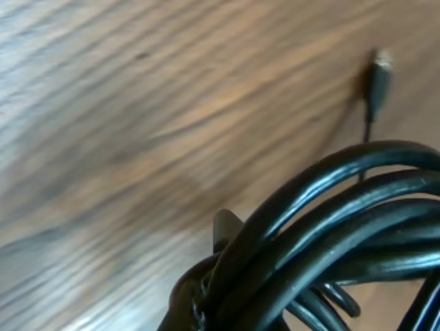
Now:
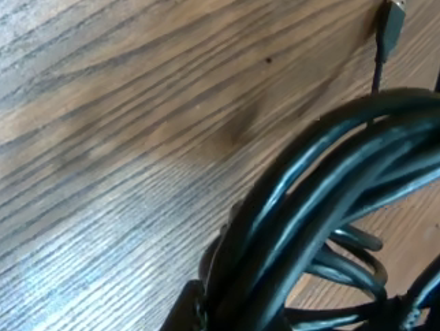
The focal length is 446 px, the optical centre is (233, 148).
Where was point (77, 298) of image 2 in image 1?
out of view
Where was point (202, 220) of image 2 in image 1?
hidden
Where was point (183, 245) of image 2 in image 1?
hidden
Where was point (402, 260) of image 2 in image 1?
hidden
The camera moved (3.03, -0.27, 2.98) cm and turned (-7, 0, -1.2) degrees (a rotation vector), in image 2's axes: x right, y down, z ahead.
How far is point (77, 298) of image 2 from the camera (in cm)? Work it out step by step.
Match in image 1: out of view, so can't triangulate
Depth by eye ≈ 18.3 cm
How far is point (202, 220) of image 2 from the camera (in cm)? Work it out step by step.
Match in image 1: hidden, so can't triangulate
Depth by eye ≈ 21.6 cm
